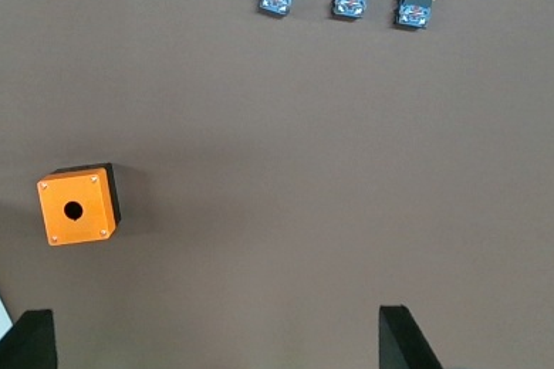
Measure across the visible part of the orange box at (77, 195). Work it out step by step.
Physical size ≈ 8.4 cm
Edges: (73, 168), (84, 239)
Size in pixels = sqrt((84 - 73)^2 + (239 - 168)^2) = 72 px
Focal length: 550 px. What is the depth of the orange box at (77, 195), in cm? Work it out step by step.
Distance from the camera = focal length * physical size / size in pixels = 550 * 8.4 / 72 = 64.2 cm
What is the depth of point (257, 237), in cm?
70.3
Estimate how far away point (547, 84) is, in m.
0.675
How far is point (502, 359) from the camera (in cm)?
72.9
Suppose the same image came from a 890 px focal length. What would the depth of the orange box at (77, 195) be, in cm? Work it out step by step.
Distance from the camera = focal length * physical size / size in pixels = 890 * 8.4 / 72 = 103.8 cm
